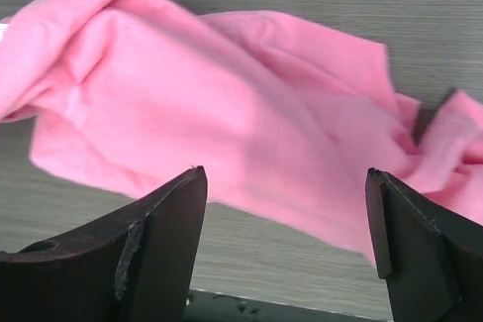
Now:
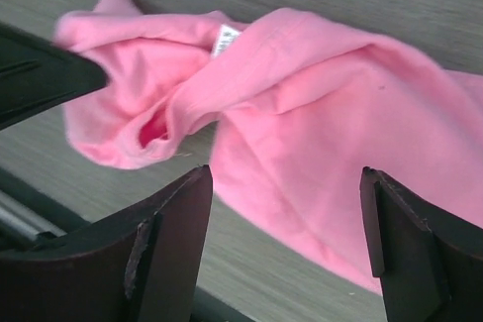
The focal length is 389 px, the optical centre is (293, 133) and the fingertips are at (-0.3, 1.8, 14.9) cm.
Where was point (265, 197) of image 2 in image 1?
[84, 156]
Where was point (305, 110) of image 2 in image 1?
[96, 72]
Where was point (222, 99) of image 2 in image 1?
[15, 87]
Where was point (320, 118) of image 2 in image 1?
[108, 75]
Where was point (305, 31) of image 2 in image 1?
[62, 0]
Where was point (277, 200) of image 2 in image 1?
[94, 155]
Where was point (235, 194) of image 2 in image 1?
[57, 161]
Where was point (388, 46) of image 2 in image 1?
out of view
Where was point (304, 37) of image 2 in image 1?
[63, 4]
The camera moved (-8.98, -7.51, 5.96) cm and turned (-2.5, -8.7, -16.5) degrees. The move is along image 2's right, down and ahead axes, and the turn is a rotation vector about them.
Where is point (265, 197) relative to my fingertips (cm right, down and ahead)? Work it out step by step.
In image 1: (84, 156)
Lens distortion: small
Without the rotation = (84, 156) rotated by (2.5, 8.7, 16.5) degrees = (158, 90)
Parallax in x = 158 - 265 = -107 px
Pixels from centre = 158 - 293 = -135 px
Depth = (focal length · move right - pixels from centre · move ahead) / parallax = (389 · (-8.98) - (-135) · 5.96) / (-107) = (-3493.22 - (-804.6)) / (-107) = -2688.62 / (-107) = 25.1 cm
Right of the camera = (x - centre x) · depth / focal length = (265 - 293) · 25.1 / 389 = -1.8 cm
Down from the camera = (y - centre y) · depth / focal length = (197 - 133) · 25.1 / 389 = 4.1 cm
Offset = (right, down, depth) - fingertips = (-1.8, 4.1, 25.1) - (-0.3, 1.8, 14.9) = (-1.5, 2.3, 10.2) cm
Would closing now pinch that exact spot? no
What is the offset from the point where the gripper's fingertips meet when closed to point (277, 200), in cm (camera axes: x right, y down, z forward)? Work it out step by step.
In image 1: (94, 155)
Lens distortion: small
Without the rotation = (94, 155) rotated by (2.5, 8.7, 16.5) degrees = (167, 92)
Parallax in x = 167 - 277 = -110 px
Pixels from centre = 167 - 293 = -126 px
Depth = (focal length · move right - pixels from centre · move ahead) / parallax = (389 · (-8.98) - (-126) · 5.96) / (-110) = (-3493.22 - (-750.96)) / (-110) = -2742.26 / (-110) = 24.9 cm
Right of the camera = (x - centre x) · depth / focal length = (277 - 293) · 24.9 / 389 = -1.0 cm
Down from the camera = (y - centre y) · depth / focal length = (200 - 133) · 24.9 / 389 = 4.3 cm
Offset = (right, down, depth) - fingertips = (-1.0, 4.3, 24.9) - (-0.3, 1.8, 14.9) = (-0.7, 2.5, 10.0) cm
Would closing now pinch that exact spot? no
